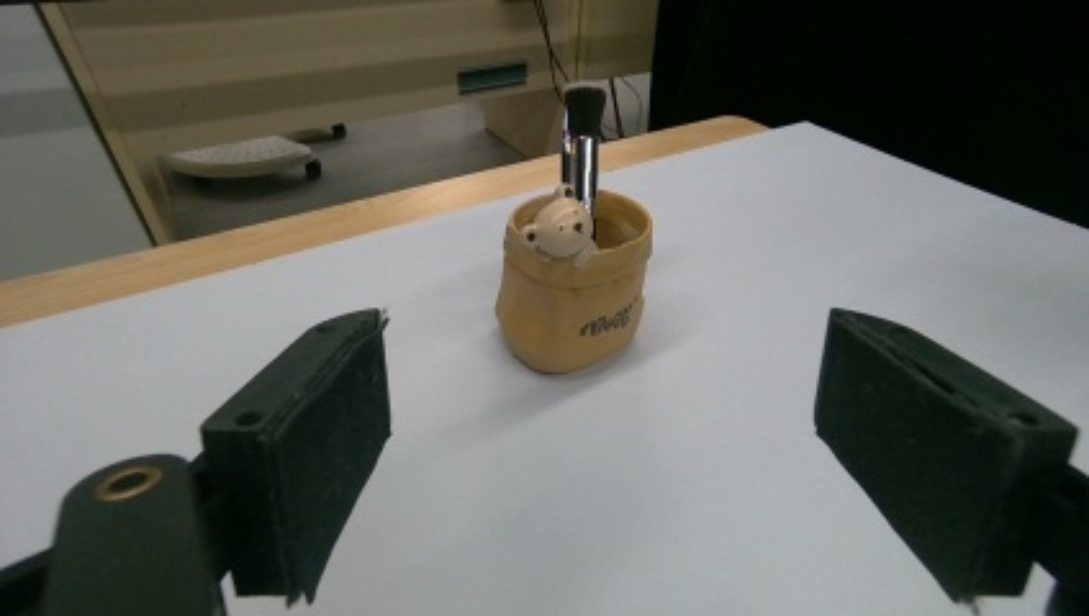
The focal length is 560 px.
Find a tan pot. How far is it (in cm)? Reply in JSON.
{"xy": [568, 309], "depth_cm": 28.1}
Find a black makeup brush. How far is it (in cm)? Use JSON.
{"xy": [584, 96], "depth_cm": 30.5}
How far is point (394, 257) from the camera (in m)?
0.399
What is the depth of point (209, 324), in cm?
33.7
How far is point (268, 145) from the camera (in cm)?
175.4
